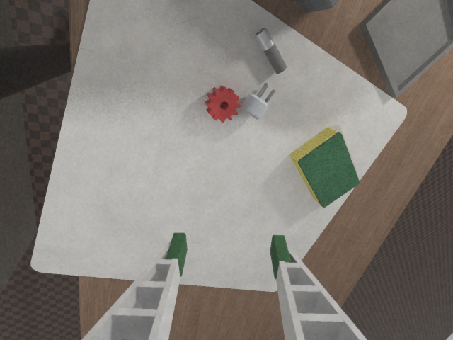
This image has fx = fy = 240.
From the wrist camera view, is the battery at (270, 50) on the gripper's left side?
Answer:
Nope.
From the wrist camera view, is the tray at (408, 39) on the gripper's left side?
Answer:
Nope.
From the wrist camera view, is the sponge at (325, 166) on the gripper's left side?
Answer:
Nope.
From the wrist camera view, is the charger at (257, 103) on the gripper's left side?
Answer:
Nope.
From the wrist camera view, is the point at (142, 216) on the gripper's left side?
Answer:
Yep.
